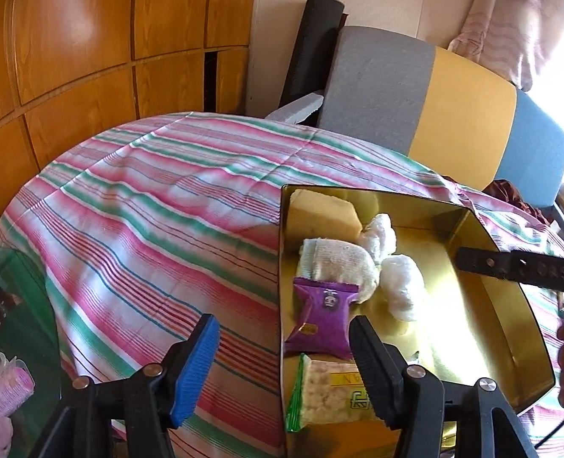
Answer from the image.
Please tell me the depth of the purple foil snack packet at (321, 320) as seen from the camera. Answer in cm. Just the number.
18.9
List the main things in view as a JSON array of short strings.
["open box", "tan block", "rolled cream cloth", "bunched white cloths", "purple packet", "green-ended packet", "striped cloth", "wooden panels", "grey, yellow and blue backrest", "black gripper fingers"]
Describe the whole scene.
An open, gold-coloured box sits on a striped, multicoloured cloth, holding a tan block, pale cloths and a couple of packets. Black gripper fingers reach in from the bottom of the view. Behind are wooden panels and a padded backrest in grey, yellow and blue.
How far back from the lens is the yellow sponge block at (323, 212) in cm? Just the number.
26.3
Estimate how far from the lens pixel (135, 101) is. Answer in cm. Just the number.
68.0
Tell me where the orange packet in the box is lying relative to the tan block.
No orange packet; a purple one is below the block.
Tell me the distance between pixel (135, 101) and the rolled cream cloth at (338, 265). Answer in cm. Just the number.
83.0
